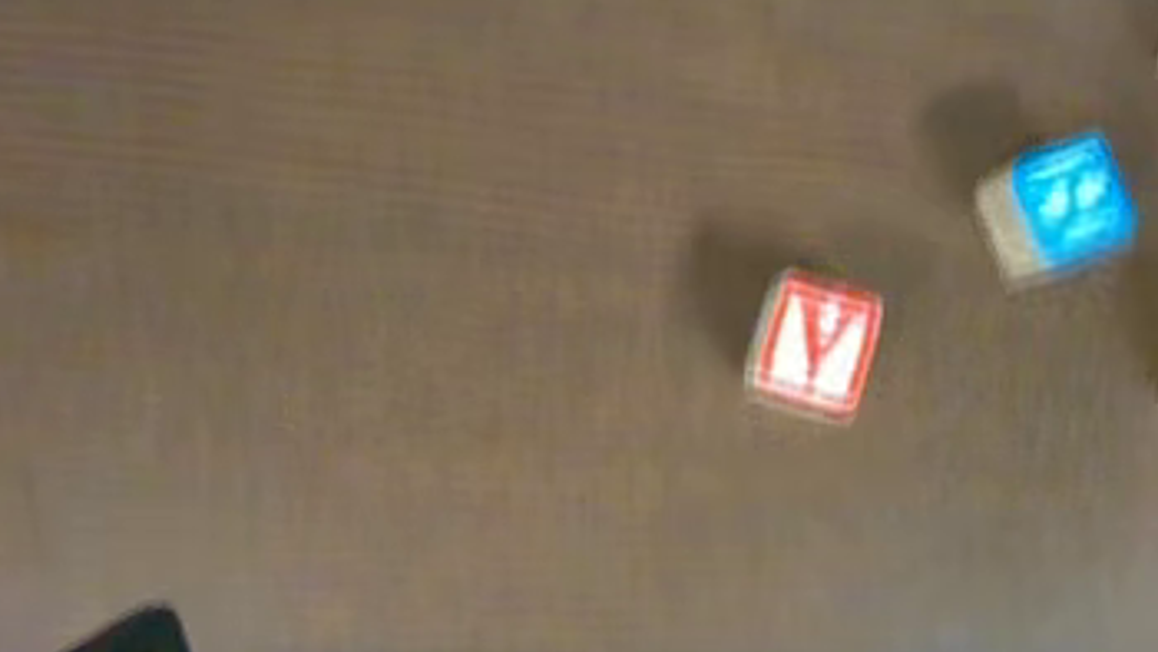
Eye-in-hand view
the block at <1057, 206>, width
I'd say 46 millimetres.
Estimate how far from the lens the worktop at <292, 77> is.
Maybe 331 millimetres.
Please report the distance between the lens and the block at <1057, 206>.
About 310 millimetres.
